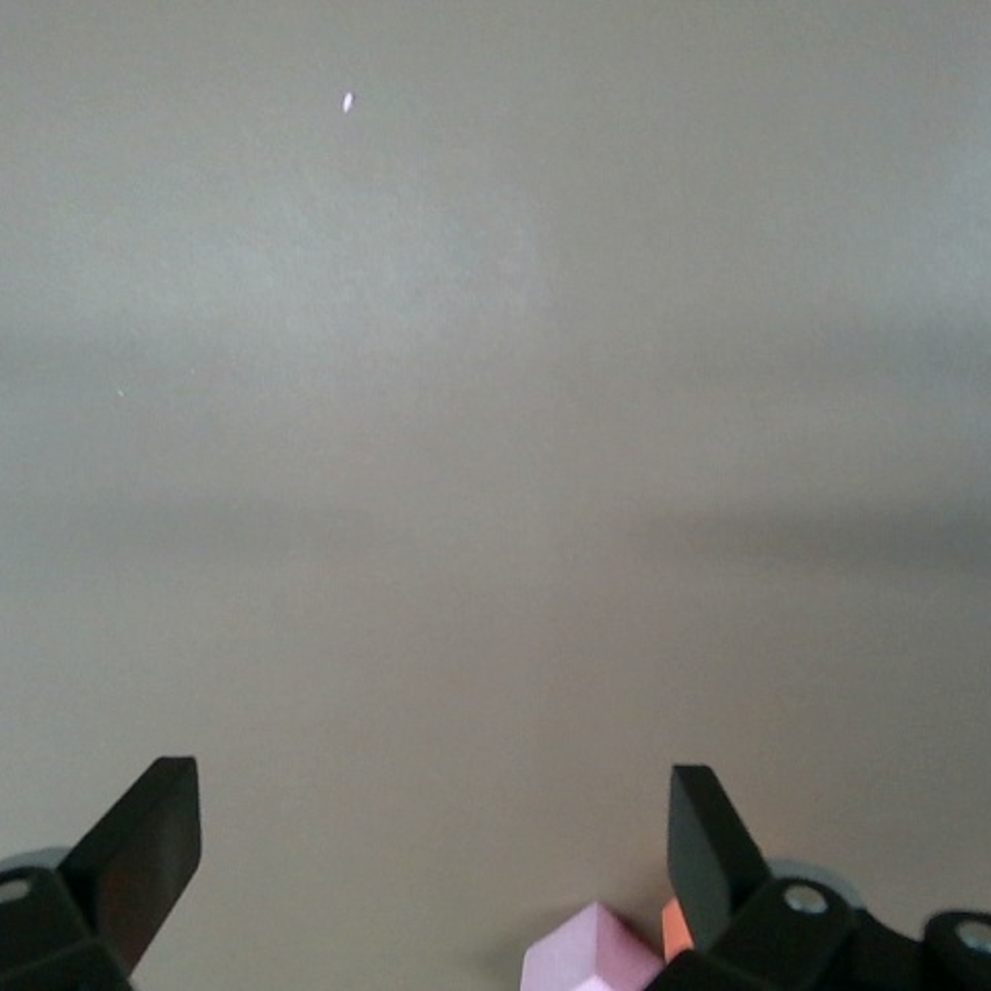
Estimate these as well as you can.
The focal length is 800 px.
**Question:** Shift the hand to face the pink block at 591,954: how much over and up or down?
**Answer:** Shift 0.07m right and 0.22m down.

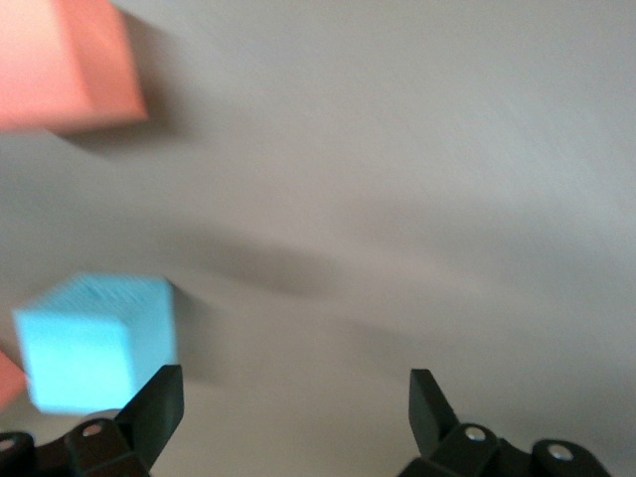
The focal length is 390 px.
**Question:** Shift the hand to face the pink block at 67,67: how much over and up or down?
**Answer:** Shift 0.10m left and 0.14m up.

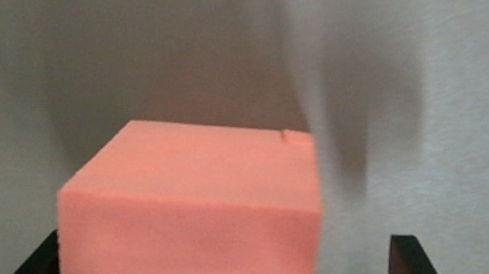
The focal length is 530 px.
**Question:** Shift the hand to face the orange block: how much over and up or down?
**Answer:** Shift 0.01m left and 0.03m up.

